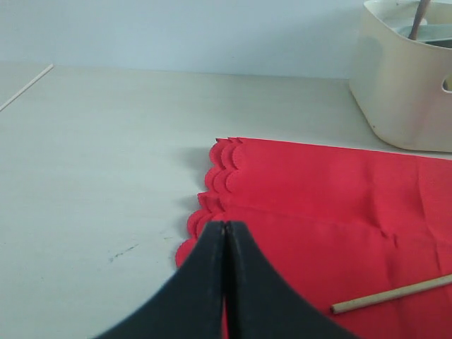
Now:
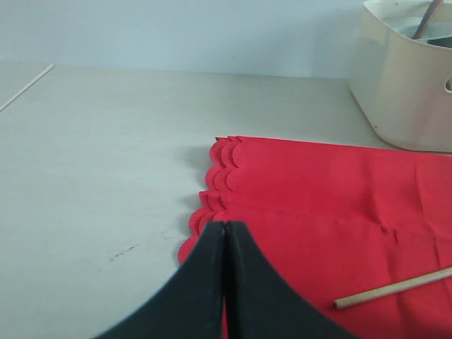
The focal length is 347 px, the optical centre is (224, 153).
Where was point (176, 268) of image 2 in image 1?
[175, 269]
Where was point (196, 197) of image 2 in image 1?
[195, 198]
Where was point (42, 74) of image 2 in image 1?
[41, 72]
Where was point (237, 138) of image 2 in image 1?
[237, 139]
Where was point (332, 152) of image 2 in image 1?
[332, 155]
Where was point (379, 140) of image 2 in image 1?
[380, 143]
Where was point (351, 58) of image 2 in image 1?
[352, 59]
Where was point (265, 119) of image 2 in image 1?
[265, 119]
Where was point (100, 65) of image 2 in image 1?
[100, 63]
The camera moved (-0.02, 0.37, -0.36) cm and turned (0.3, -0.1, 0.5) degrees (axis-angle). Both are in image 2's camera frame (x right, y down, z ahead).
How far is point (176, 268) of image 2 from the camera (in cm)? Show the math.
Same point in image 1: (175, 269)
Lens distortion: small
With the camera's turn undone = (175, 269) rotated by (-0.3, 0.1, -0.5) degrees = (177, 271)
Disparity in y = 271 - 268 = 3 px, too small to triangulate
Depth by eye ≈ 31.5 cm
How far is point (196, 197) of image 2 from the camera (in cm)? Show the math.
Same point in image 1: (195, 198)
Lens distortion: small
With the camera's turn undone = (195, 198) rotated by (-0.3, 0.1, -0.5) degrees = (196, 200)
Disparity in y = 200 - 197 = 3 px, too small to triangulate
Depth by eye ≈ 39.1 cm
